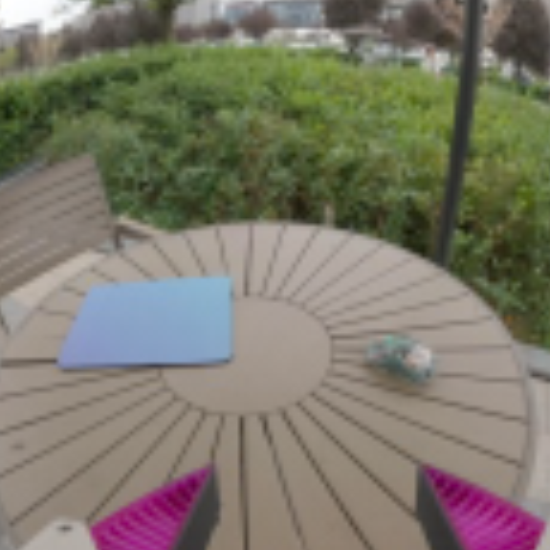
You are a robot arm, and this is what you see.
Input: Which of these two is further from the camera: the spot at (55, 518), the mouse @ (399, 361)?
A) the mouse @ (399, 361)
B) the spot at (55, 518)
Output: A
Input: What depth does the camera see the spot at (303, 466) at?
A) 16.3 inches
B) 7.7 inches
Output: A
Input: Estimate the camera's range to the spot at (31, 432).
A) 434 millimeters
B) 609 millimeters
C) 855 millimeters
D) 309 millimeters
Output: A
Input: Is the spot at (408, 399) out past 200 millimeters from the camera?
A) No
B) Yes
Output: B
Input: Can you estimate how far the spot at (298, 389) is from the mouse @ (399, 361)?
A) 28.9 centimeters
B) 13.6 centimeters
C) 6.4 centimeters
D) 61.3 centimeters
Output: B
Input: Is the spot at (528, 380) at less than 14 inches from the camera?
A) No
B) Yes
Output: A
